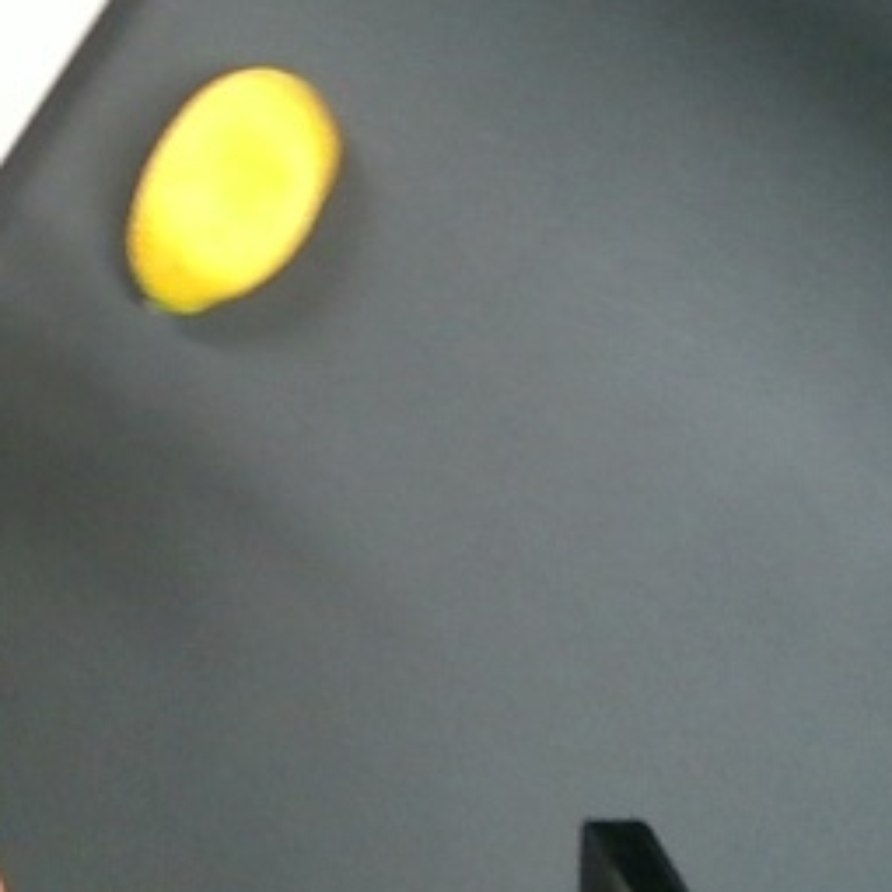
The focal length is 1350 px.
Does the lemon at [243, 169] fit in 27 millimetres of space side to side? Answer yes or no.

no

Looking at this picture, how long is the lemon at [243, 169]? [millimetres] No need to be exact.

84

